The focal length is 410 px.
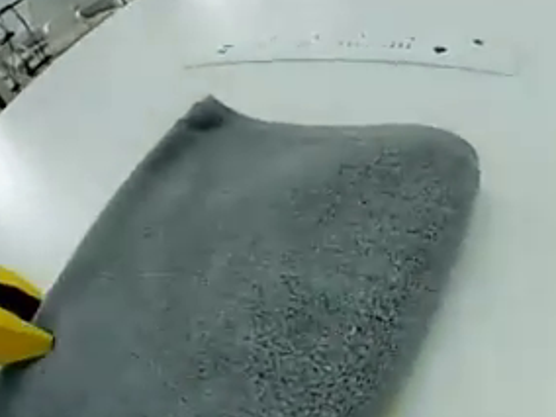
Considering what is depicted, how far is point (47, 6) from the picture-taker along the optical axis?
9.916ft

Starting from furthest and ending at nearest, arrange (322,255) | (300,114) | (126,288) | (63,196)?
1. (63,196)
2. (300,114)
3. (126,288)
4. (322,255)

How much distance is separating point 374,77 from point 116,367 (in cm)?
23.4

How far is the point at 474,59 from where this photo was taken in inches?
9.99

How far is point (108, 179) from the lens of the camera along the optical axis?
0.288 m

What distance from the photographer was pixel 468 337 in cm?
13.5

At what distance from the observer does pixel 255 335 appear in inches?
5.31

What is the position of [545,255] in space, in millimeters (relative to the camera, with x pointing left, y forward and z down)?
(-111, 145, 15)

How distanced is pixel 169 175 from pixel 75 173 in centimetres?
14.6

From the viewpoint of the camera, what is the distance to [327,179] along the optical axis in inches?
6.75

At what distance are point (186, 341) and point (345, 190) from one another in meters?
0.085

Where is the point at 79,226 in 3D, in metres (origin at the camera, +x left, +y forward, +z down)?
(0.136, 0.262, 0.008)

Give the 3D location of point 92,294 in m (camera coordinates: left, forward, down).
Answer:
(0.089, 0.180, 0.038)

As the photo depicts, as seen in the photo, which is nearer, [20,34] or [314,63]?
[314,63]

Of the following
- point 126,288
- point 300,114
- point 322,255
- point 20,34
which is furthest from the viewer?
point 20,34

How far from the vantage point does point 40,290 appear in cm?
23.3

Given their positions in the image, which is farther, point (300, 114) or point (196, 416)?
point (300, 114)

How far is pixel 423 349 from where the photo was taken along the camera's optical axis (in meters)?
0.138

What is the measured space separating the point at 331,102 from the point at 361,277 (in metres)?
0.154

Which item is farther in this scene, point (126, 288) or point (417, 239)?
point (126, 288)

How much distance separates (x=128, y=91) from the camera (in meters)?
0.393

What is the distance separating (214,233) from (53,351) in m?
0.097

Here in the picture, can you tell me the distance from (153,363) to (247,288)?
0.151ft
